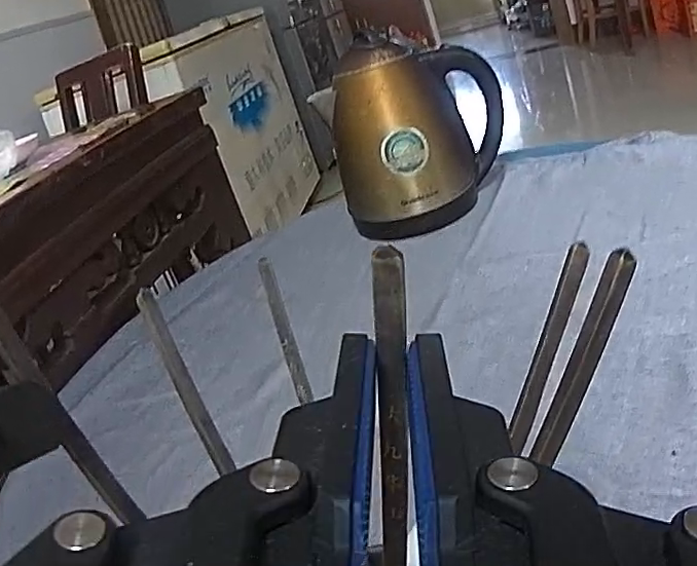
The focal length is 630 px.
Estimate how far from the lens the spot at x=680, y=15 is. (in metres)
3.51 m
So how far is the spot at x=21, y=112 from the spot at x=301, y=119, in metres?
1.35 m
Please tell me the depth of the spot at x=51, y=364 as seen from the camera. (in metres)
0.65 m
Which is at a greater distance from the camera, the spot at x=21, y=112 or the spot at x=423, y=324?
the spot at x=21, y=112
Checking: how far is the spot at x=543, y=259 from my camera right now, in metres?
0.58 m
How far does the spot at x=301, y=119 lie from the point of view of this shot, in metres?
2.88 m
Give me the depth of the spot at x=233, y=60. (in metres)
2.20 m
